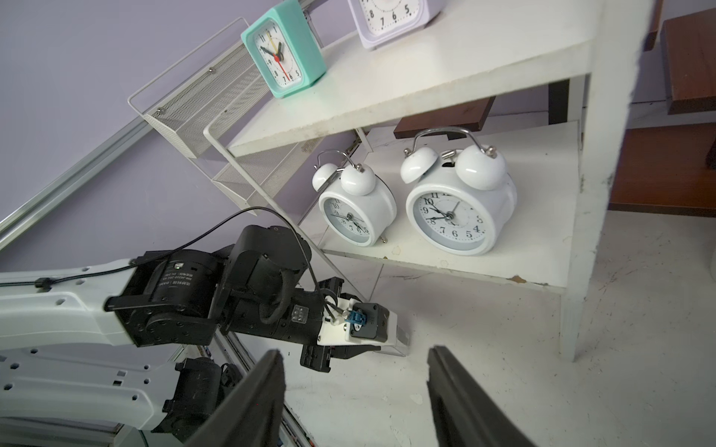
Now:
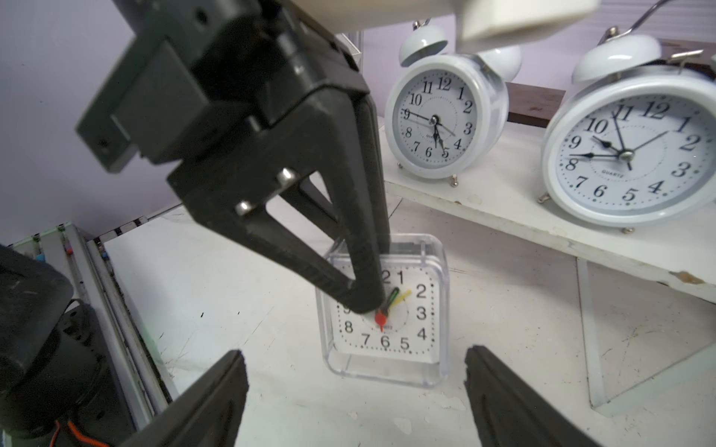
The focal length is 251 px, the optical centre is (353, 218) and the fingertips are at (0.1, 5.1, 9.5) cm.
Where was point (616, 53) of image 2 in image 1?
[413, 165]
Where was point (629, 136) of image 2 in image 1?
[445, 205]
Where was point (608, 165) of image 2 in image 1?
[448, 220]
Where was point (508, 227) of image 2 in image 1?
[416, 267]
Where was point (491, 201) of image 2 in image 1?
[406, 249]
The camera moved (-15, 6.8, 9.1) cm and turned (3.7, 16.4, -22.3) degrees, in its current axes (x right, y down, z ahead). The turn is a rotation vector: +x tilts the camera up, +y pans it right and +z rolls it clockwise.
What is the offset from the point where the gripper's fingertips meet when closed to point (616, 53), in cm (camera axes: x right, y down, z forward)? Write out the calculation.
Match in image 1: (413, 165)
Lens distortion: small
With the camera's turn undone = (413, 165) rotated by (-3.7, -16.4, 22.3) degrees = (353, 195)
Shift in x = 353 - 616 = -263 px
Pixels from centre = 353 - 353 = 0 px
Depth = (focal length * move right - pixels from centre * move ahead) / shift = (251 * (-15) - 0 * 9.1) / (-263) = (-3765 - 0) / (-263) = -3765 / (-263) = 14.3 cm
Right of the camera ~ 15.1 cm
Down from the camera ~ -8.8 cm
From the fingertips = (right, down, depth) - fingertips = (15.1, -8.8, 14.3) - (0.1, 5.1, 9.5) = (15.0, -13.9, 4.8) cm
Is that point where the fingertips would close? no
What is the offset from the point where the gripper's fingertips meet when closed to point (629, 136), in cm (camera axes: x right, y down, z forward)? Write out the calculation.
Match in image 1: (445, 205)
Lens distortion: small
With the camera's turn undone = (445, 205) rotated by (-3.7, -16.4, 22.3) degrees = (366, 242)
Shift in x = 366 - 629 = -263 px
Pixels from centre = 366 - 353 = 13 px
Depth = (focal length * move right - pixels from centre * move ahead) / shift = (251 * (-15) - 13 * 9.1) / (-263) = (-3765 - 118.3) / (-263) = -3883.3 / (-263) = 14.8 cm
Right of the camera ~ 16.3 cm
Down from the camera ~ -4.5 cm
From the fingertips = (right, down, depth) - fingertips = (16.3, -4.5, 14.8) - (0.1, 5.1, 9.5) = (16.2, -9.6, 5.3) cm
Is that point where the fingertips would close? no
